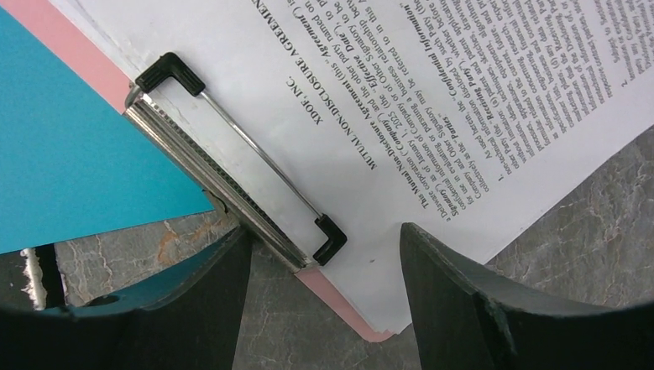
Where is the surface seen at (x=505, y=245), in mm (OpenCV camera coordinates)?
(79, 27, 158)

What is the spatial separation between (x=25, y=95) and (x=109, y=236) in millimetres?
54

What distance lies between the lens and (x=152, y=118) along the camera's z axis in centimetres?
11.7

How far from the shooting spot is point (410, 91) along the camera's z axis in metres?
0.132

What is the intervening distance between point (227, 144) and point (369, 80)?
5.4 centimetres

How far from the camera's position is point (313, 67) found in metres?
0.123

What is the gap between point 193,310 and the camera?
8.4cm

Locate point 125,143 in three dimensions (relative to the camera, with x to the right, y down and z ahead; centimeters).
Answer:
(-7.1, -1.4, 12.8)

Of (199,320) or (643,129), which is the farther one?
(643,129)

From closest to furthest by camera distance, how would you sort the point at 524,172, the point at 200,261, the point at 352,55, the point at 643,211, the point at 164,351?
the point at 164,351, the point at 200,261, the point at 352,55, the point at 524,172, the point at 643,211

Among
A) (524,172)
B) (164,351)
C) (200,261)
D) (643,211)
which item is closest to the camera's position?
(164,351)

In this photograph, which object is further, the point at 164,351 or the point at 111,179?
the point at 111,179

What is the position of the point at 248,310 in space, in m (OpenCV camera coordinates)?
(-0.033, 0.053, 0.154)

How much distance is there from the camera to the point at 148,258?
0.141 m

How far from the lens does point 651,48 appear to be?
0.147m

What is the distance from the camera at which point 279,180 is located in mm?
132

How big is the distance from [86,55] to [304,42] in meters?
0.067

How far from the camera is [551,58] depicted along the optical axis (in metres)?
0.140

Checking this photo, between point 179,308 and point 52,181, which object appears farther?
point 52,181

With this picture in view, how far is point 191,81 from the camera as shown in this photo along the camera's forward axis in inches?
4.51

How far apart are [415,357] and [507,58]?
0.461ft

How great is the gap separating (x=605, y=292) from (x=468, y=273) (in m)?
0.149

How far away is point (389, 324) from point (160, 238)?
0.339ft
